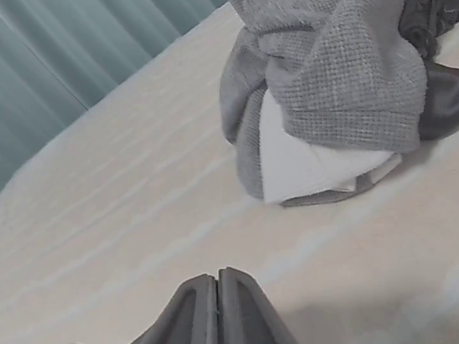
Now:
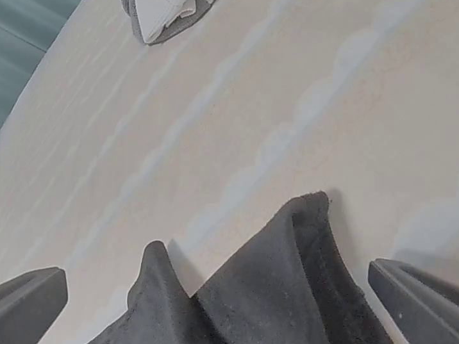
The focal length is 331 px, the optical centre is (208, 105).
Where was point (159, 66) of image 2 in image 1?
[283, 245]
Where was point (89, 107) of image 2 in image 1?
[147, 236]
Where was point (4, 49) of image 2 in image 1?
[46, 90]
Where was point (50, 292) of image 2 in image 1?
on the gripper
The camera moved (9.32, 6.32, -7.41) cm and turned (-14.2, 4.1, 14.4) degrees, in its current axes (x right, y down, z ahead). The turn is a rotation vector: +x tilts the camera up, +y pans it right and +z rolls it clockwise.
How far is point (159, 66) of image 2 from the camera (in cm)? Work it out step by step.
Match in image 1: (283, 245)
Lens distortion: too large to triangulate
Depth by eye: about 30.4 cm
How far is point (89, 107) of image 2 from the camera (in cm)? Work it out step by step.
Match in image 1: (147, 236)
Lens distortion: too large to triangulate
Depth by eye: about 41.6 cm
